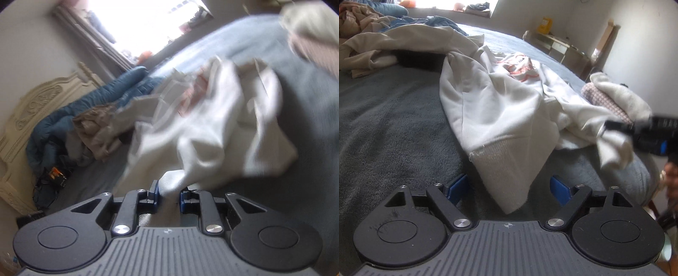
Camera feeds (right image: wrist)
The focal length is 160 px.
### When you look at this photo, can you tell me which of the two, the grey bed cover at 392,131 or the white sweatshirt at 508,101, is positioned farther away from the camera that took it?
white sweatshirt

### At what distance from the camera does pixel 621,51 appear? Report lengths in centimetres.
130.0

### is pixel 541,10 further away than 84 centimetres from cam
yes

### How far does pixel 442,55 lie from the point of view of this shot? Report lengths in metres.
0.304

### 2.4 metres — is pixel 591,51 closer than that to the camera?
yes

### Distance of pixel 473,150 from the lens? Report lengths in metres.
0.130

